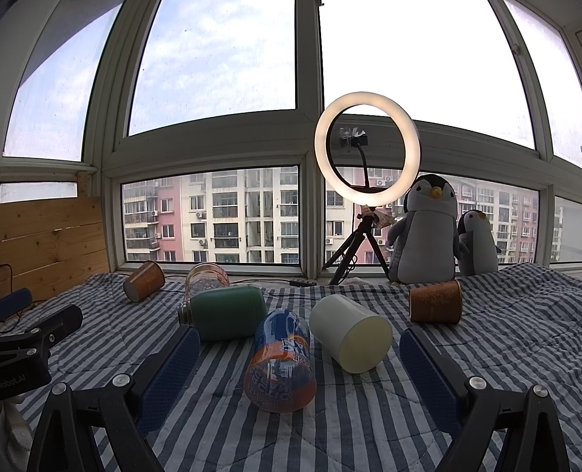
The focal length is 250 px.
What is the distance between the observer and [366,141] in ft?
1.91

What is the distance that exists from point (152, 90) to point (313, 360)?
3.041ft

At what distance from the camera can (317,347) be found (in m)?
0.32

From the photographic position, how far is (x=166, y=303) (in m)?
0.47

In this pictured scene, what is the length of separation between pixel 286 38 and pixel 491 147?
0.73 meters

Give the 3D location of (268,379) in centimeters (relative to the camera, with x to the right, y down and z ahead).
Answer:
(-2.0, 12.1, 19.1)

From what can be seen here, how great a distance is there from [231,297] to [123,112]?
2.659 ft

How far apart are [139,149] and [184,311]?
0.63 metres

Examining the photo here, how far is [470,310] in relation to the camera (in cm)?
37.5

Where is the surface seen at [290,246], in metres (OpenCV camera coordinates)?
(-0.002, 0.031, 0.745)

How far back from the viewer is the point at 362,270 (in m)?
0.69

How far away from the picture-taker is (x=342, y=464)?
0.428ft

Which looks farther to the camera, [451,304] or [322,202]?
[322,202]

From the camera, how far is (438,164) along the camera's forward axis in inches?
24.49

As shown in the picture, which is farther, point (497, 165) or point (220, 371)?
point (497, 165)

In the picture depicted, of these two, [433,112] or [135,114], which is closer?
[433,112]

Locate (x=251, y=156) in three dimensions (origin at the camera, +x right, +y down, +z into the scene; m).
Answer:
(-0.109, -0.218, 0.666)

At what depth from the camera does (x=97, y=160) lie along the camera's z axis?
0.68m

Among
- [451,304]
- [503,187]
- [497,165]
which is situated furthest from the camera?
[503,187]

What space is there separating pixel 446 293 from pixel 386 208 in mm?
337

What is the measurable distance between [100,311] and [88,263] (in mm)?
353

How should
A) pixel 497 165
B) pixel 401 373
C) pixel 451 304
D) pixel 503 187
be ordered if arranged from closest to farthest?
pixel 401 373 → pixel 451 304 → pixel 497 165 → pixel 503 187

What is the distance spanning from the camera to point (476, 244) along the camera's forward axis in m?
0.56
